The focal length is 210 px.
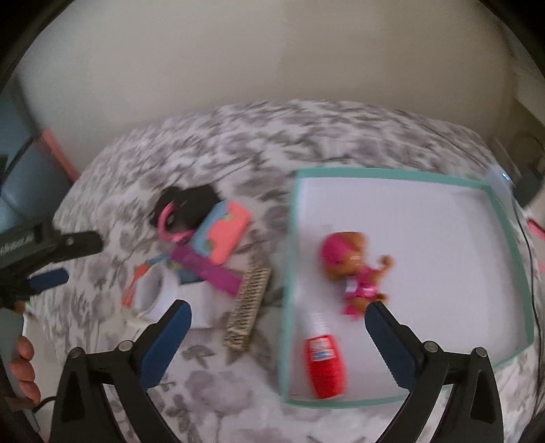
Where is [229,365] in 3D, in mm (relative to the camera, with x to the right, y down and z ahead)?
(-43, 115, 164)

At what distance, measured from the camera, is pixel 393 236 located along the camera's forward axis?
0.200 meters

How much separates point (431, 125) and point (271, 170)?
37.1cm

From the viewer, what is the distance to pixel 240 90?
1.481 feet

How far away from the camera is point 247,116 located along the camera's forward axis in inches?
15.74

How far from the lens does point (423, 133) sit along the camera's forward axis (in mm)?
293

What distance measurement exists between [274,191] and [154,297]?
0.624 feet

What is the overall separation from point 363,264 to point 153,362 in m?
0.162

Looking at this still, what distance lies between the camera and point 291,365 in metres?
0.152

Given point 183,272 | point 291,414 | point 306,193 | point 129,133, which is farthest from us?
point 129,133

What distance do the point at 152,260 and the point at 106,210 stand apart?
0.248m

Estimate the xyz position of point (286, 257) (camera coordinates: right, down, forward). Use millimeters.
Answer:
(11, 18, 213)

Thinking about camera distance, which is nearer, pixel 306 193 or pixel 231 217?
pixel 231 217

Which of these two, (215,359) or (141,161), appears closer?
(215,359)

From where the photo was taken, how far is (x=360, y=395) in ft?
0.426

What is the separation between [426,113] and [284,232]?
499mm

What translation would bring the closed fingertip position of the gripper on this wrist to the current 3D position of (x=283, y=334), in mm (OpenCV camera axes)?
(5, 34, 17)

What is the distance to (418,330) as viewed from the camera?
0.481 ft

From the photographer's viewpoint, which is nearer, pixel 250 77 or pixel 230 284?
pixel 230 284

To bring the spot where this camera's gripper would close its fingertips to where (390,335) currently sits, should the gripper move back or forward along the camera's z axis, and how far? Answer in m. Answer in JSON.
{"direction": "back", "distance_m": 0.056}

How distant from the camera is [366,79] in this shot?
0.350m

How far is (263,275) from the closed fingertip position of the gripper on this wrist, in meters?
0.062

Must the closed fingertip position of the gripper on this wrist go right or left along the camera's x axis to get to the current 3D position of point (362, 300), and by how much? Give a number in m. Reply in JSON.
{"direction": "right", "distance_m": 0.068}

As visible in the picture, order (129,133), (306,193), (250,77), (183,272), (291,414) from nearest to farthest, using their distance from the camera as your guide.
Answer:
(291,414) < (183,272) < (306,193) < (250,77) < (129,133)

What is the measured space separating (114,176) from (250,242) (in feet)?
1.494

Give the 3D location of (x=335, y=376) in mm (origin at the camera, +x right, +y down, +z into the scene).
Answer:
(45, 103, 129)

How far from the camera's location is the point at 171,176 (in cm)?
32.9
